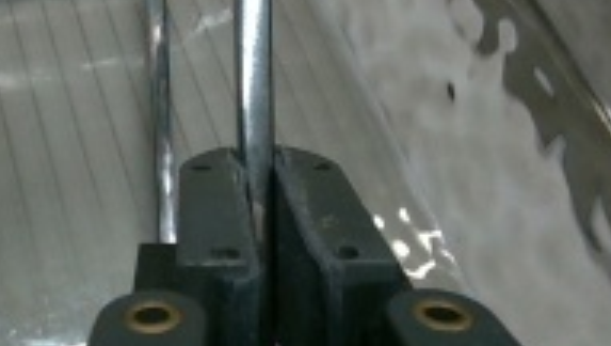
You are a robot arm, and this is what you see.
Operator: What's the distance to the spot at pixel <356, 245> from the camera position? Answer in centimeters. Use a full sentence.
Robot: The camera's distance to the spot at pixel <356, 245> comes out to 8.1 cm.
Operator: How far off is the spot at pixel <337, 11> from whoever took this picture? Answer in centimeters. Use a full sentence.
Robot: The spot at pixel <337, 11> sits 25.1 cm from the camera.
Operator: depth of the spot at pixel <414, 225>
Answer in centimeters. Use a full sentence.
Robot: The camera's distance to the spot at pixel <414, 225> comes out to 22.5 cm.
Operator: How far do you reckon the spot at pixel <356, 245> is from the spot at pixel <180, 72>? Answer in centimeters. Reply in plain English.
Robot: Straight-line distance, the spot at pixel <356, 245> to the spot at pixel <180, 72>: 15.7 cm.
Operator: how about the spot at pixel <180, 72>, is it farther than 50 cm from the camera
Answer yes or no.
Robot: no
Operator: I want to know how far the spot at pixel <414, 225> is from the spot at pixel <215, 14>. Answer in centimeters. Use a full sentence.
Robot: The actual distance between the spot at pixel <414, 225> and the spot at pixel <215, 14> is close to 9.8 cm.
